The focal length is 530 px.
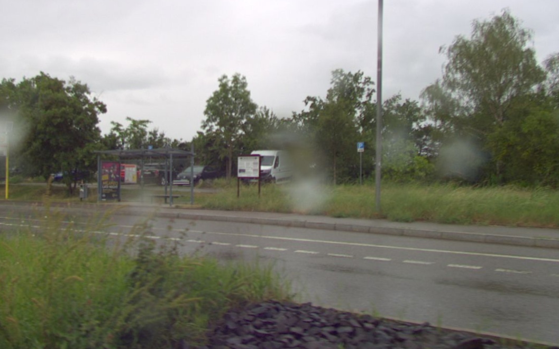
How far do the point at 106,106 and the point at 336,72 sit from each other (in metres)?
35.0

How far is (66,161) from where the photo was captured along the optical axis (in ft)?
85.1

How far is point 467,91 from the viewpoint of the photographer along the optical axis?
39061 mm

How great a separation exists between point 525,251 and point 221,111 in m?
25.3

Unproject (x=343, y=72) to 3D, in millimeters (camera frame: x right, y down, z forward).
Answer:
(6460, -10439, 56884)

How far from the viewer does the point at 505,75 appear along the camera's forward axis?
3382 cm

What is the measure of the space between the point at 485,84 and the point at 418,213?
23.3m

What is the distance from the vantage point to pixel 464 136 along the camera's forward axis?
1595 inches

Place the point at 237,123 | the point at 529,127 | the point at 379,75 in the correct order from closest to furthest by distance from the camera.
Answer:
the point at 379,75, the point at 529,127, the point at 237,123

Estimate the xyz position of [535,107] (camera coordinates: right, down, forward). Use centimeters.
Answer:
(1368, -355, 3112)

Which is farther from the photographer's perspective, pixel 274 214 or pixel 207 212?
pixel 207 212

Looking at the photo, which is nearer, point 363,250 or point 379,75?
point 363,250

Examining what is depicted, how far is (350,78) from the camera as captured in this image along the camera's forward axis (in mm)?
57222

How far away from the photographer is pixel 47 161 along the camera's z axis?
26.4 m

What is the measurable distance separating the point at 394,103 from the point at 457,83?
2537cm

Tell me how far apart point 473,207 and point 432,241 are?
297 centimetres

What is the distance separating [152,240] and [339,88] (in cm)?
4620

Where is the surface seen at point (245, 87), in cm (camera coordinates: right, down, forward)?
(-236, -568, 3566)

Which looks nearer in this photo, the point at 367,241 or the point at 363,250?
the point at 363,250

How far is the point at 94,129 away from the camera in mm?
27976

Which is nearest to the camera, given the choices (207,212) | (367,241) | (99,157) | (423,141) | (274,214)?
(367,241)

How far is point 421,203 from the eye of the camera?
1609 centimetres

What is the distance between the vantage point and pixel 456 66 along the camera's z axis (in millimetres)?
35850
